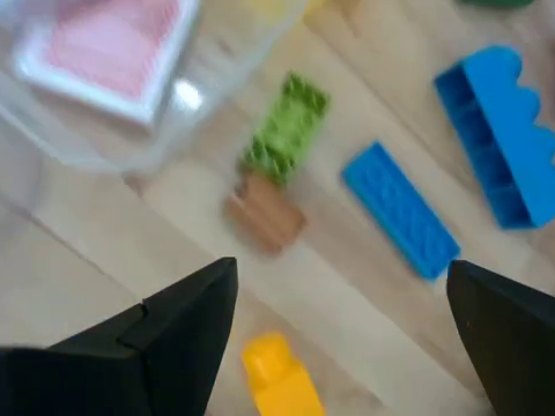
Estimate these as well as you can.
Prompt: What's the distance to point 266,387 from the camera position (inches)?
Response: It's 7.8 in away.

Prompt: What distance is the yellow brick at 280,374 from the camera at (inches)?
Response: It's 8.0 in away.

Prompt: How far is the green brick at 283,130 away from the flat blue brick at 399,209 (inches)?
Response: roughly 3.7 in

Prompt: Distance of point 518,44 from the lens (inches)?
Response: 11.5 in.

